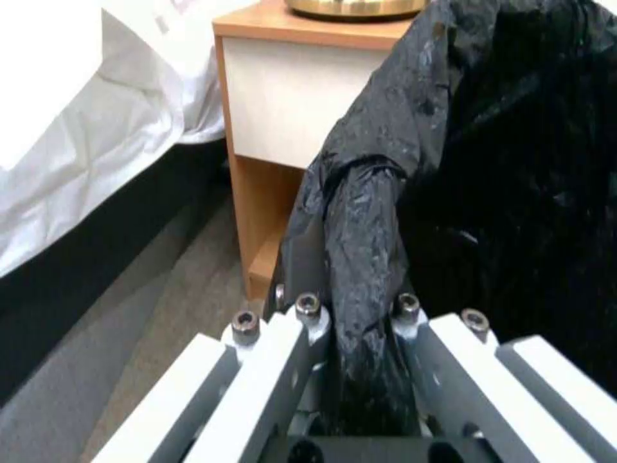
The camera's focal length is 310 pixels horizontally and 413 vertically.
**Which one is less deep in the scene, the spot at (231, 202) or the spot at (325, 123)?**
the spot at (325, 123)

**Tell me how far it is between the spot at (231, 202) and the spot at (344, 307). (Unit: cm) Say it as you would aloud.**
eighty-nine centimetres

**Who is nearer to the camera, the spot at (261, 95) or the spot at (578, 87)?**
the spot at (578, 87)

